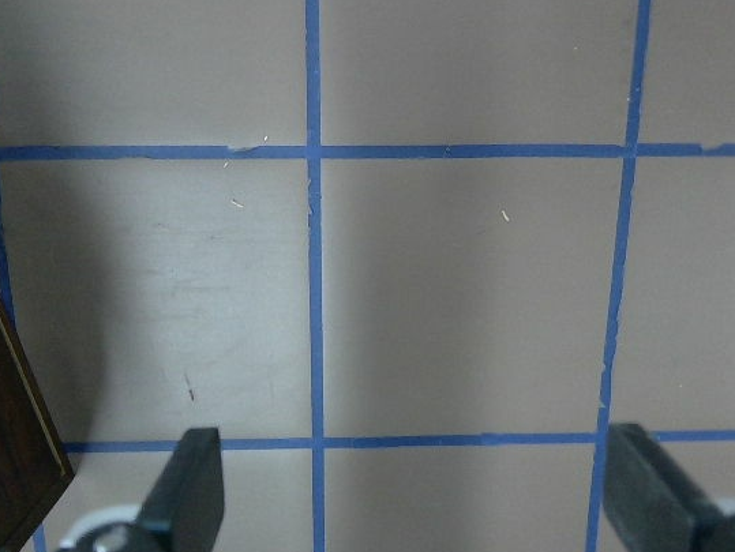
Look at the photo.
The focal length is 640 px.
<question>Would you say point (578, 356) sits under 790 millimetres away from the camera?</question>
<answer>Yes</answer>
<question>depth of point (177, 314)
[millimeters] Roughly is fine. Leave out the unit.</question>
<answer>497</answer>
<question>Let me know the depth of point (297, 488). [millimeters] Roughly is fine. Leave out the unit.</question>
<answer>532</answer>
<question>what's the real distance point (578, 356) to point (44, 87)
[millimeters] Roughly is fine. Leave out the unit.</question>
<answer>451</answer>
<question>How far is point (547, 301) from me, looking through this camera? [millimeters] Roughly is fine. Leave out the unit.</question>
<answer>503</answer>
